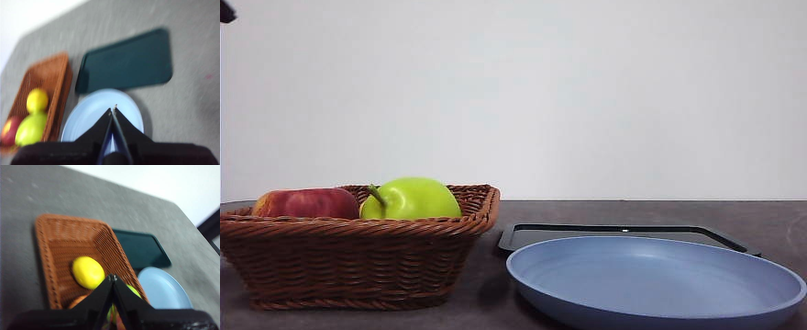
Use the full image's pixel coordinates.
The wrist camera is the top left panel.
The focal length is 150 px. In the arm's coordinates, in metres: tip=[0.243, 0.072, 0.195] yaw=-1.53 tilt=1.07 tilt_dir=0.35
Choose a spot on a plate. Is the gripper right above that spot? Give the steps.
Plate: at (93, 110)
Going straight down, the gripper lands at: (167, 158)
Error right in the picture ≈ -0.152 m
Error up in the picture ≈ 0.117 m
Picture right, in the arm's axes = (cos(yaw), sin(yaw)) = (cos(-1.53), sin(-1.53)) = (0.041, -0.999)
Picture up, in the arm's axes = (-sin(yaw), cos(yaw)) = (0.999, 0.041)
Move = error right × picture right + error up × picture up = -0.152 × (0.041, -0.999) + 0.117 × (0.999, 0.041) = (0.111, 0.157) m
Goal = tip + move = (0.243, 0.072) + (0.111, 0.157) = (0.354, 0.229) m
Length of the move = √(0.111² + 0.157²) = 0.192 m
Lined up (within 0.02 m)? 0.192 ≥ 0.02, so no
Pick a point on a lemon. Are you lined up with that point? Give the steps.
Lemon: at (37, 99)
Going straight down, the gripper lands at: (167, 158)
Error right in the picture ≈ -0.318 m
Error up in the picture ≈ 0.166 m
Picture right, in the arm's axes = (cos(yaw), sin(yaw)) = (cos(-1.53), sin(-1.53)) = (0.041, -0.999)
Picture up, in the arm's axes = (-sin(yaw), cos(yaw)) = (0.999, 0.041)
Move = error right × picture right + error up × picture up = -0.318 × (0.041, -0.999) + 0.166 × (0.999, 0.041) = (0.153, 0.324) m
Goal = tip + move = (0.243, 0.072) + (0.153, 0.324) = (0.396, 0.396) m
Length of the move = √(0.153² + 0.324²) = 0.358 m
Lined up (within 0.02 m)? 0.358 ≥ 0.02, so no
